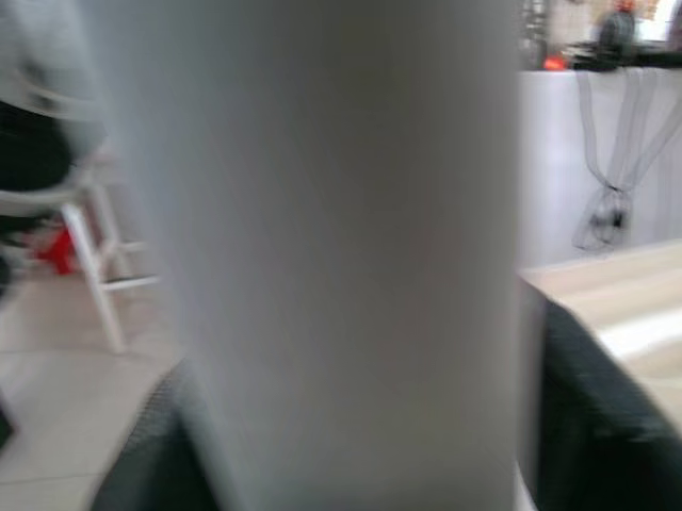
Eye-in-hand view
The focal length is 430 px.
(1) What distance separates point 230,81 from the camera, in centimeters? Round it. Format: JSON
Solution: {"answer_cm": 4}
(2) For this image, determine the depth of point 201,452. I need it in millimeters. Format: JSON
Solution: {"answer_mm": 64}
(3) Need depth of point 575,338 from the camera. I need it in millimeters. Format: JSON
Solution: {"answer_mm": 67}
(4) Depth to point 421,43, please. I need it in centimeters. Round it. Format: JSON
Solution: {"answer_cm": 4}
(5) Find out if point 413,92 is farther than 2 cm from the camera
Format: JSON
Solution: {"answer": true}
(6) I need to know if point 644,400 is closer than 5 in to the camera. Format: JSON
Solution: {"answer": true}
